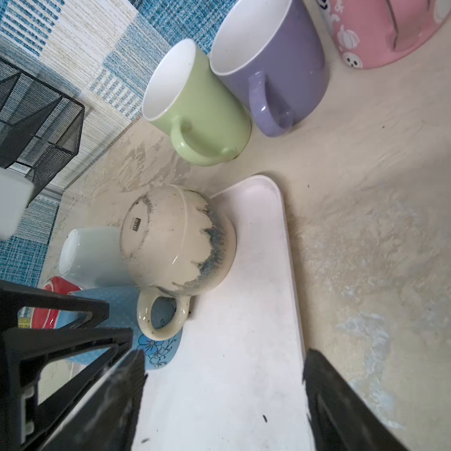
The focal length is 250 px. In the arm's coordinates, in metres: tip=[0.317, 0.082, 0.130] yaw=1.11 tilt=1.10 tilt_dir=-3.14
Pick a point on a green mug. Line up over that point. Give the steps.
Green mug: pixel (189, 105)
Spot straight below the gripper: (338, 364)
Error right in the image ~ -0.065 m
Error up in the image ~ 0.198 m
Image right, in the arm's axes = (cos(yaw), sin(yaw)) = (cos(1.11), sin(1.11)) = (0.445, 0.896)
Image up, in the arm's axes = (-sin(yaw), cos(yaw)) = (-0.896, 0.445)
Move = error right * image right + error up * image up = -0.065 * (0.445, 0.896) + 0.198 * (-0.896, 0.445) = (-0.206, 0.030) m
Goal = tip + move = (0.317, 0.082) + (-0.206, 0.030) = (0.111, 0.112) m
Distance to move = sqrt((-0.206)**2 + 0.030**2) = 0.208 m
Lined up before moving (within 0.02 m)? 0.208 >= 0.02, so no
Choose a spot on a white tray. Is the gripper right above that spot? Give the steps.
White tray: pixel (230, 381)
Spot straight below the gripper: (338, 364)
Error right in the image ~ -0.095 m
Error up in the image ~ -0.015 m
Image right, in the arm's axes = (cos(yaw), sin(yaw)) = (cos(1.11), sin(1.11)) = (0.445, 0.896)
Image up, in the arm's axes = (-sin(yaw), cos(yaw)) = (-0.896, 0.445)
Move = error right * image right + error up * image up = -0.095 * (0.445, 0.896) + (-0.015) * (-0.896, 0.445) = (-0.029, -0.092) m
Goal = tip + move = (0.317, 0.082) + (-0.029, -0.092) = (0.288, -0.010) m
Distance to move = sqrt((-0.029)**2 + (-0.092)**2) = 0.096 m
Lined up (within 0.02 m)? 0.096 >= 0.02, so no
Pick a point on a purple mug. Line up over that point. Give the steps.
Purple mug: pixel (267, 61)
Spot straight below the gripper: (338, 364)
Error right in the image ~ 0.012 m (as if seen from straight overhead; perspective puts the point's pixel left of the landing spot)
Error up in the image ~ 0.194 m
Image right, in the arm's axes = (cos(yaw), sin(yaw)) = (cos(1.11), sin(1.11)) = (0.445, 0.896)
Image up, in the arm's axes = (-sin(yaw), cos(yaw)) = (-0.896, 0.445)
Move = error right * image right + error up * image up = 0.012 * (0.445, 0.896) + 0.194 * (-0.896, 0.445) = (-0.168, 0.097) m
Goal = tip + move = (0.317, 0.082) + (-0.168, 0.097) = (0.149, 0.179) m
Distance to move = sqrt((-0.168)**2 + 0.097**2) = 0.194 m
Lined up before moving (within 0.02 m)? 0.194 >= 0.02, so no
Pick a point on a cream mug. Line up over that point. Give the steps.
Cream mug: pixel (177, 233)
Spot straight below the gripper: (338, 364)
Error right in the image ~ -0.085 m
Error up in the image ~ 0.087 m
Image right, in the arm's axes = (cos(yaw), sin(yaw)) = (cos(1.11), sin(1.11)) = (0.445, 0.896)
Image up, in the arm's axes = (-sin(yaw), cos(yaw)) = (-0.896, 0.445)
Move = error right * image right + error up * image up = -0.085 * (0.445, 0.896) + 0.087 * (-0.896, 0.445) = (-0.116, -0.037) m
Goal = tip + move = (0.317, 0.082) + (-0.116, -0.037) = (0.201, 0.045) m
Distance to move = sqrt((-0.116)**2 + (-0.037)**2) = 0.122 m
Lined up before moving (within 0.02 m)? 0.122 >= 0.02, so no
